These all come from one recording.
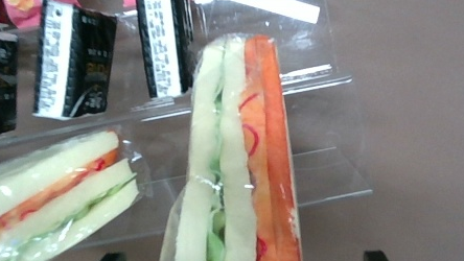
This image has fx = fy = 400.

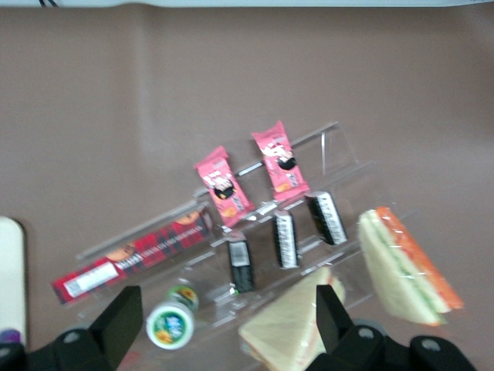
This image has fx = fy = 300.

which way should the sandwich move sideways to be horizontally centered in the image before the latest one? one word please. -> right
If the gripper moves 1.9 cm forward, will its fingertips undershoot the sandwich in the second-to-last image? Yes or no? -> yes
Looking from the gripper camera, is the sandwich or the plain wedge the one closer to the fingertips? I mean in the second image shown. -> the plain wedge
